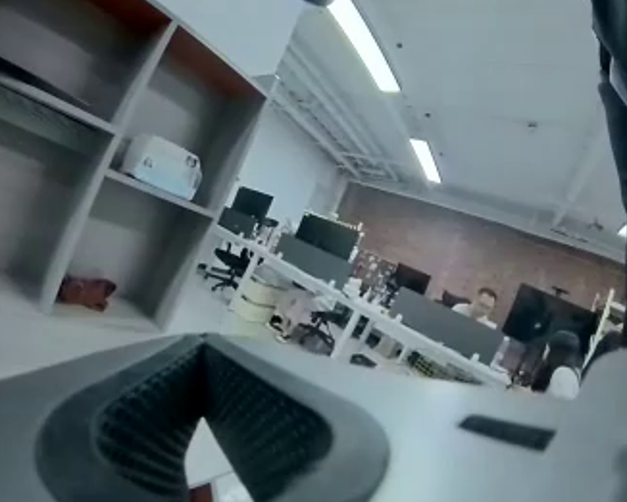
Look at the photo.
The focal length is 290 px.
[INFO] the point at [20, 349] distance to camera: 0.258 meters
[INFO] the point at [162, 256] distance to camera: 0.618 meters
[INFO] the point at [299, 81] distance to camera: 3.650 meters
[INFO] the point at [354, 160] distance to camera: 5.495 meters
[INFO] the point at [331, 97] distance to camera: 3.621 meters
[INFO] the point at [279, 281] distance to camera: 3.539 meters
